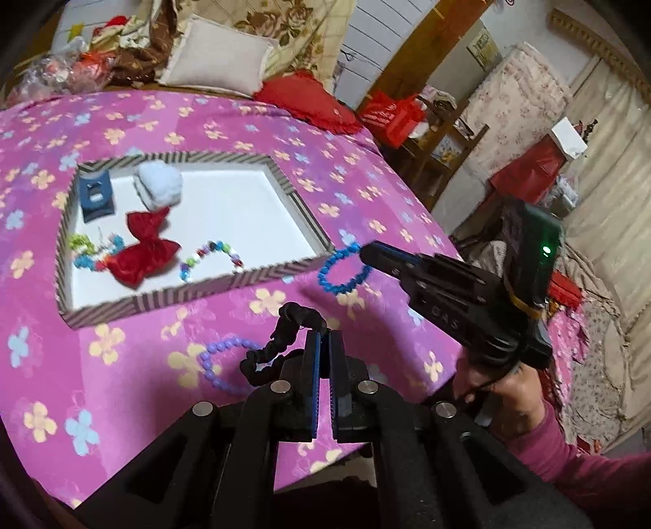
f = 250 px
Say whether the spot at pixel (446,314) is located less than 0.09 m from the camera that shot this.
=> No.
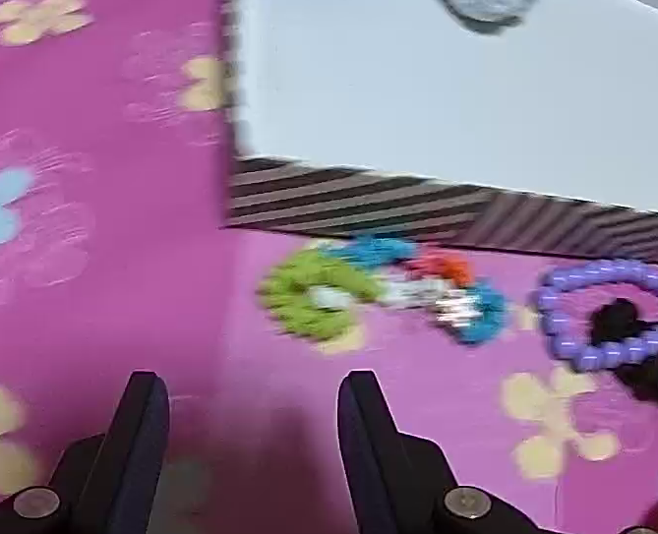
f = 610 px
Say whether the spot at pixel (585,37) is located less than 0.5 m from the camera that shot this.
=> Yes.
